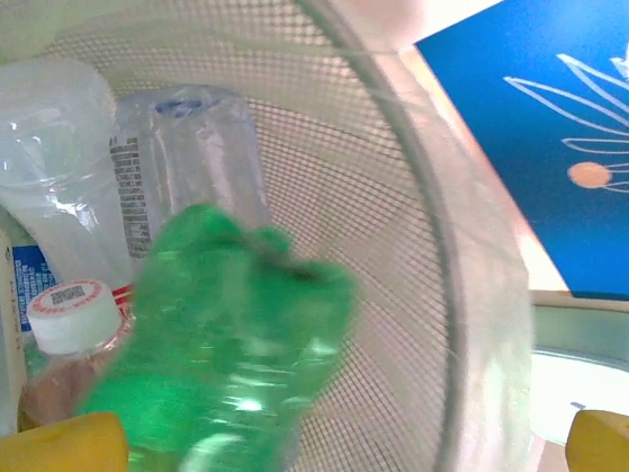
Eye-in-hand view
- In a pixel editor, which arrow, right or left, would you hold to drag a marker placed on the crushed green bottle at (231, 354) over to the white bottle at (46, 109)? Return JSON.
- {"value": "left"}
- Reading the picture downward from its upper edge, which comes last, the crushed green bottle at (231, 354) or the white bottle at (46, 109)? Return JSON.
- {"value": "the crushed green bottle"}
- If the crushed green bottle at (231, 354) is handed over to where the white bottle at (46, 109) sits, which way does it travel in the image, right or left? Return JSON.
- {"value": "left"}
